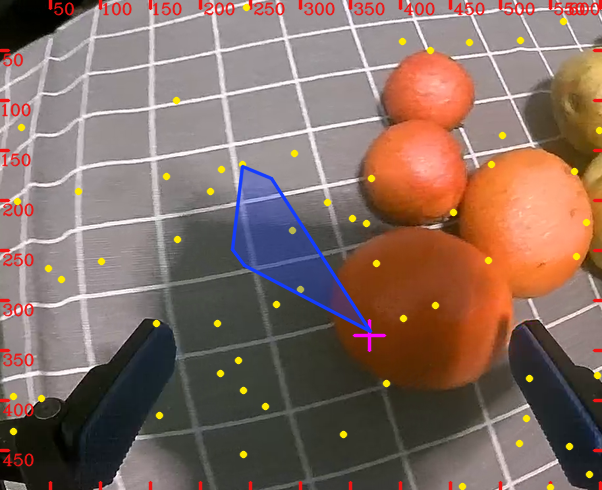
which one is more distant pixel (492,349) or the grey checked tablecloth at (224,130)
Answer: the grey checked tablecloth at (224,130)
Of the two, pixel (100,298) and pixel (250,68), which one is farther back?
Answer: pixel (250,68)
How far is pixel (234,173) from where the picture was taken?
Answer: 19.4 centimetres
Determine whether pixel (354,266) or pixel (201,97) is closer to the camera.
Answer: pixel (354,266)
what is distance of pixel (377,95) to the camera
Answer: 20.6 centimetres
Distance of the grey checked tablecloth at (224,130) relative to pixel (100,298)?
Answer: 10.4 centimetres
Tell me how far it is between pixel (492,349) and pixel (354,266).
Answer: 5.4 centimetres
